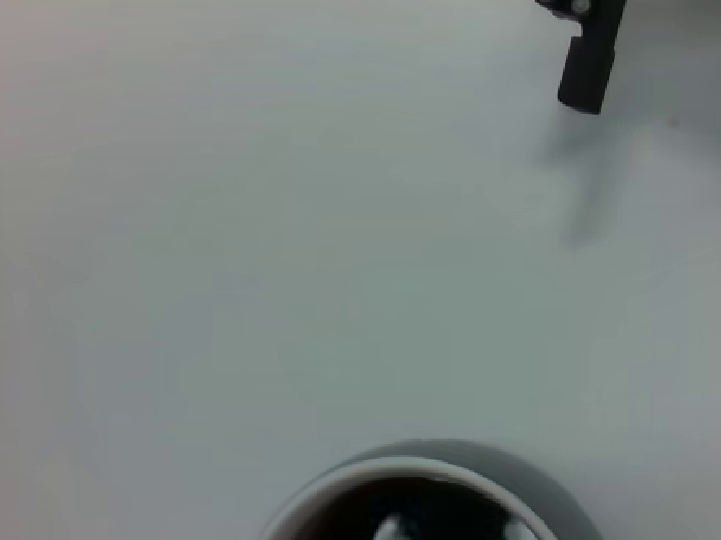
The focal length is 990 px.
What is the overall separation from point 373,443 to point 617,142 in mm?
104

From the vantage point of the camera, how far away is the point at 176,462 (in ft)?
0.934

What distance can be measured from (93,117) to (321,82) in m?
0.075

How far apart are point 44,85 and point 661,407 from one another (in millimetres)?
213

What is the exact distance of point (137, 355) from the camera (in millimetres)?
294

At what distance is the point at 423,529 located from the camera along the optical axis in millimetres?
248

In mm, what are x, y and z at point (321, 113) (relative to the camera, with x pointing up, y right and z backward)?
(46, -12, -295)

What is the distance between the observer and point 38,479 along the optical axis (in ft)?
0.972

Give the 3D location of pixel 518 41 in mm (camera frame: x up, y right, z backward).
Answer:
(64, 44, -285)

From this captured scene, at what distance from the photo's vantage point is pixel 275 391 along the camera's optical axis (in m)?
0.280

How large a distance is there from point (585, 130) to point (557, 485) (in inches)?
3.75

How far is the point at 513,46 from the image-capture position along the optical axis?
0.285 meters

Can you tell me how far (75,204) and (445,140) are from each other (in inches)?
4.61

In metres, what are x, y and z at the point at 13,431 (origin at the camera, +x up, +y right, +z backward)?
(-0.050, -0.107, -0.301)

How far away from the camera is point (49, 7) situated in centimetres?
32.7

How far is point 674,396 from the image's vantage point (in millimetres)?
254

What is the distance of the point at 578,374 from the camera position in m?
0.261

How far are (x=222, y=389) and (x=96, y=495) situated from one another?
0.051 m
